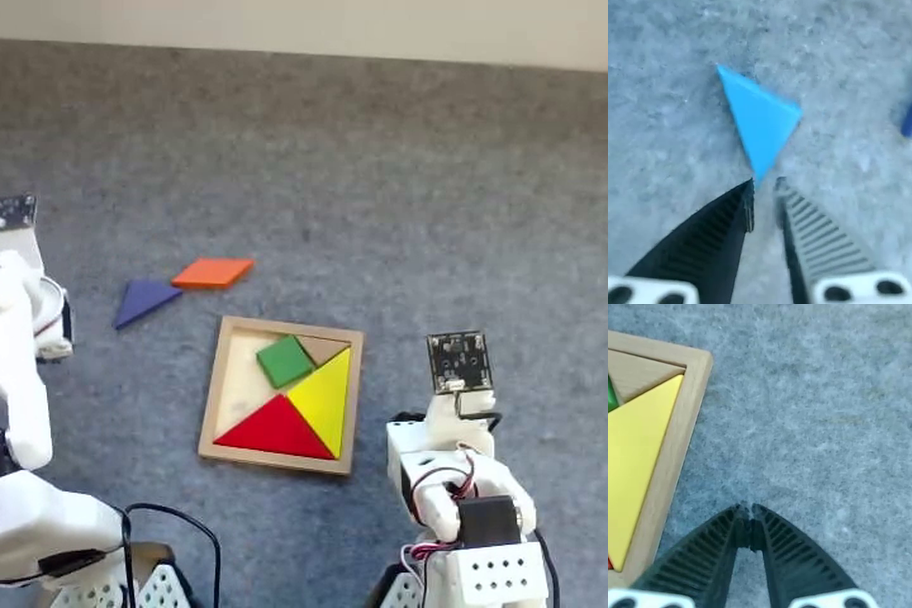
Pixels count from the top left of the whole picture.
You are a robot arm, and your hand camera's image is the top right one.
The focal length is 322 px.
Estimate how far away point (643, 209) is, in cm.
14.3
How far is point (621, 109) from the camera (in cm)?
12.7
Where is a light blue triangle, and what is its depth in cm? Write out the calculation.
Pixel: (760, 119)
Edge pixels: (736, 124), (796, 104)
Size in the image = sqrt((796 - 736)^2 + (124 - 104)^2) = 63 px
True size: about 2.4 cm
Distance = focal length * true size / size in the image = 322 * 2.4 / 63 = 12.3 cm
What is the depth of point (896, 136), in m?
0.127
